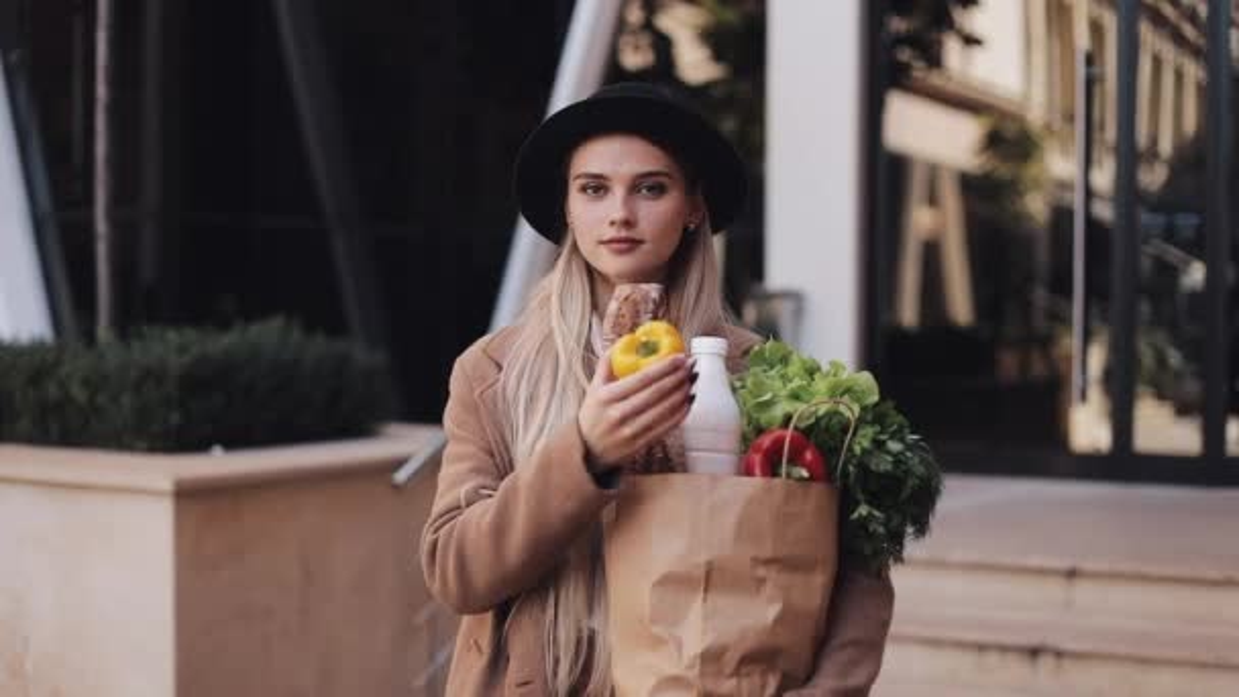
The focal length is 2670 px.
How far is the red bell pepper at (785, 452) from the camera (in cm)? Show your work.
Edge pixels: (741, 459), (826, 465)
True span ~ 9.5 cm
Span in pixels = sqrt((826 - 741)**2 + (465 - 459)**2) = 85 px
Distance from the camera = focal length * true span / span in pixels = 2670 * 9.5 / 85 = 298.4 cm
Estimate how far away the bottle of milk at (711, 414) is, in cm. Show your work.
Edge pixels: (715, 336), (709, 474)
True span ~ 15.4 cm
Span in pixels = sqrt((715 - 709)**2 + (474 - 336)**2) = 138 px
Distance from the camera = focal length * true span / span in pixels = 2670 * 15.4 / 138 = 298.0 cm
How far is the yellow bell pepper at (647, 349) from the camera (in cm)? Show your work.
Edge pixels: (608, 363), (680, 333)
True span ~ 8.8 cm
Span in pixels = sqrt((680 - 608)**2 + (363 - 333)**2) = 78 px
Distance from the camera = focal length * true span / span in pixels = 2670 * 8.8 / 78 = 301.2 cm
